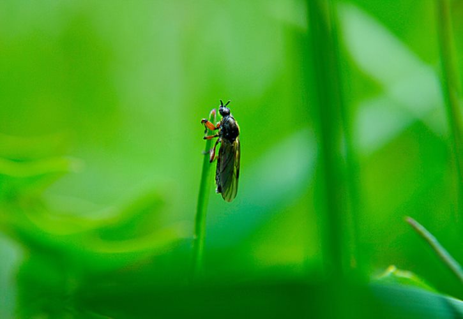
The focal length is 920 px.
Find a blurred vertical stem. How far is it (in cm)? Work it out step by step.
Pixel: (202, 206)
Opposite edges: (194, 277), (213, 109)
Span in the image = √((213 - 194)² + (277 - 109)²) = 169 px
Real span ≈ 1.5 cm
Depth = focal length × real span / span in the image = 920 × 1.5 / 169 = 8.2 cm
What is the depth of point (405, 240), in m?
0.113
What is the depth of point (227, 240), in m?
0.110
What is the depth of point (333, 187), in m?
0.074
